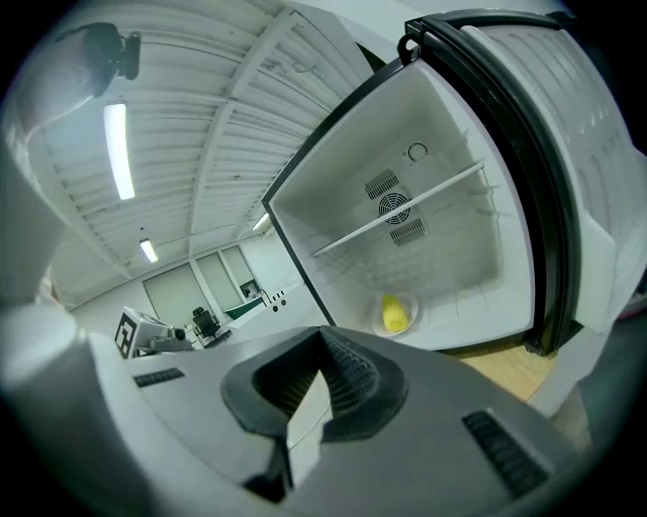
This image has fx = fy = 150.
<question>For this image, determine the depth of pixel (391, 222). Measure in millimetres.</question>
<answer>Roughly 386 mm</answer>
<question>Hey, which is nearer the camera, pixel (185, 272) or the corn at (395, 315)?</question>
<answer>The corn at (395, 315)</answer>
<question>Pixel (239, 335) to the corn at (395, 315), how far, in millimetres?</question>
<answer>Roughly 2677 mm</answer>
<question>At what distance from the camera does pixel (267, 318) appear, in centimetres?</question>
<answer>Roughly 241.7 cm</answer>
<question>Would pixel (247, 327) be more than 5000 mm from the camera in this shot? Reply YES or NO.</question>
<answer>NO</answer>
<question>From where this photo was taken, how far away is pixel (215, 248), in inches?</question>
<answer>Roughly 192.5 in</answer>
